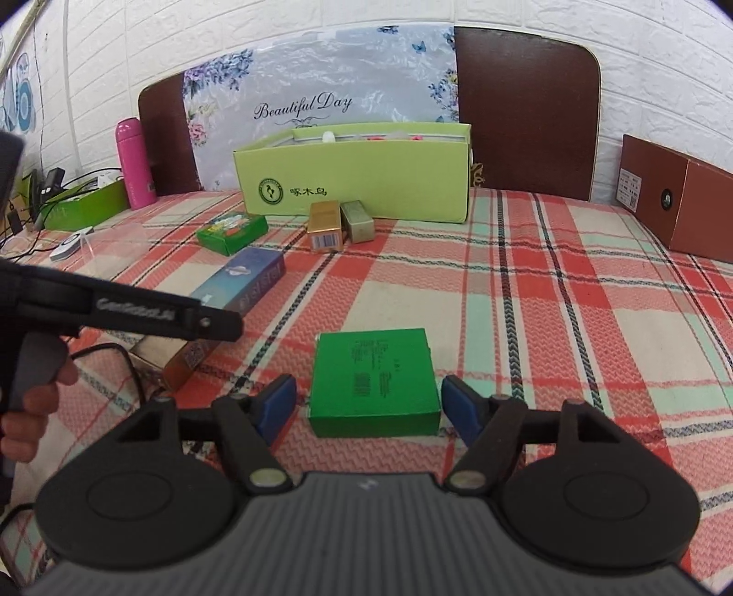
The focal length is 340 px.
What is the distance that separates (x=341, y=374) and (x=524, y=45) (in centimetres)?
47.9

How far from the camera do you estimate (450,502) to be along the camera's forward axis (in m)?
0.05

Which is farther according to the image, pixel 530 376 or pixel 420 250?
pixel 420 250

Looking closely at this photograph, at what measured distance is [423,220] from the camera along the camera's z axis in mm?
360

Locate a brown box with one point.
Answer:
(677,201)

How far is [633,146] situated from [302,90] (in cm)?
49.8

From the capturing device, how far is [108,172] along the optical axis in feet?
1.96

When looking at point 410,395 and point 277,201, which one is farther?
point 277,201

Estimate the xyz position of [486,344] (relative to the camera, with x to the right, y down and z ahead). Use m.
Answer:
(0.075, 0.030, 0.204)

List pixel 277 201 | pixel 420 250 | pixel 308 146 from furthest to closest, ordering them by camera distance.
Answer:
1. pixel 277 201
2. pixel 308 146
3. pixel 420 250

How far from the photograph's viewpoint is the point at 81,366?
194mm

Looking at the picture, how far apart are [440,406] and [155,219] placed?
0.53 metres

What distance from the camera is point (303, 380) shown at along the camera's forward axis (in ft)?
0.61

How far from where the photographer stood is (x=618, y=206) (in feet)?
1.32

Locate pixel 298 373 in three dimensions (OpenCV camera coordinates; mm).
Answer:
(-40, 44, 192)

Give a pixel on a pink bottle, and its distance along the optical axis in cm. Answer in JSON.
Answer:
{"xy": [133, 160], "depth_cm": 53.3}

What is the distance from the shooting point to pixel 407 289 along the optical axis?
10.18 inches

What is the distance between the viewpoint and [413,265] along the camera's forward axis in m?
0.29

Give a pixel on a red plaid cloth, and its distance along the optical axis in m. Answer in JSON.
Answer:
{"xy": [526, 293], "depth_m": 0.244}

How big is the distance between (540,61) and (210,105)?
21.21 inches
